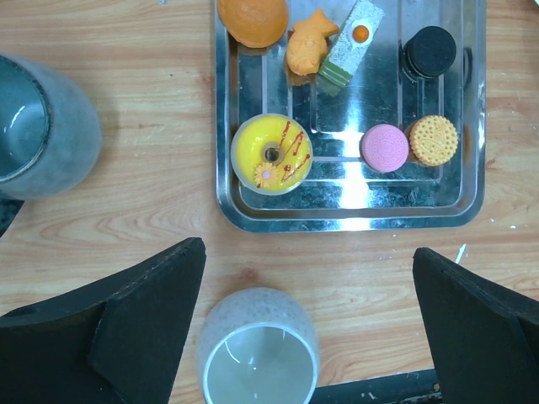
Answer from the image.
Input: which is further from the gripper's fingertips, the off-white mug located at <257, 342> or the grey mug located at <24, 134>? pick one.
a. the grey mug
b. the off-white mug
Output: a
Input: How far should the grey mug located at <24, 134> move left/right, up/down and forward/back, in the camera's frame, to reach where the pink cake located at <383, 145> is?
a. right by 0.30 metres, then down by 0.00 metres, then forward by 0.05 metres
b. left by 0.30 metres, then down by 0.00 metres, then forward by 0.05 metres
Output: a
